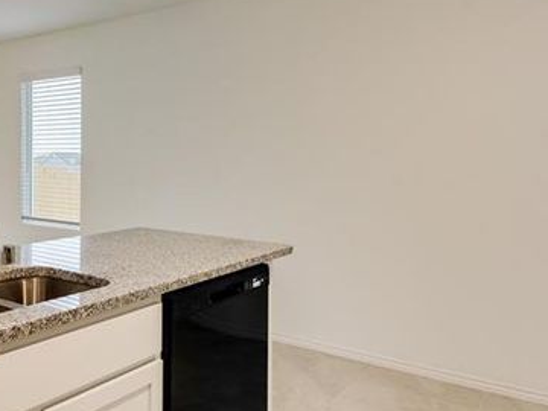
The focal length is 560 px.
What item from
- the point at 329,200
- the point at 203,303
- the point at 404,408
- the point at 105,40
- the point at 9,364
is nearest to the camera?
the point at 9,364

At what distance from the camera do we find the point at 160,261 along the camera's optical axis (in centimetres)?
200

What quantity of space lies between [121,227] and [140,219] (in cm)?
27

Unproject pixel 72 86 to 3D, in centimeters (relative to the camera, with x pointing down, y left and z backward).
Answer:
(-119, 203, -521)

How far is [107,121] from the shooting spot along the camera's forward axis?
16.0 ft

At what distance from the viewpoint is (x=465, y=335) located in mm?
3580

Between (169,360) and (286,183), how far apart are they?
8.02ft

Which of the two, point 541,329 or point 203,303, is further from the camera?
point 541,329

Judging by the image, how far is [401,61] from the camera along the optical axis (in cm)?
364

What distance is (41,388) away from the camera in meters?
1.32

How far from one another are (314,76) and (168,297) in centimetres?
256

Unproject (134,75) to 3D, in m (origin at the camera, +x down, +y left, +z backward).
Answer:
(-1.15, 1.25, -4.70)

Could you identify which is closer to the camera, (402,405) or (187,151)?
(402,405)

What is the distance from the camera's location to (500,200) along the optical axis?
3456mm

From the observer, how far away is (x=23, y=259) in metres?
1.96

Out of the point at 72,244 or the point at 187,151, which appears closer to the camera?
the point at 72,244

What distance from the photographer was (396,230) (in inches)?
147

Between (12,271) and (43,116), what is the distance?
414 cm

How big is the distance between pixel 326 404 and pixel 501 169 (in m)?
1.64

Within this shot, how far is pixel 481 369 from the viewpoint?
3551 millimetres

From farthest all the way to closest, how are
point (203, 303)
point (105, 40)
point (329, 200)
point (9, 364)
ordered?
point (105, 40), point (329, 200), point (203, 303), point (9, 364)

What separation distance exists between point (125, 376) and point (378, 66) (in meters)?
2.76

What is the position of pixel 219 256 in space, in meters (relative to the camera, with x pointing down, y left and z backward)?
(0.19, 0.22, -2.12)
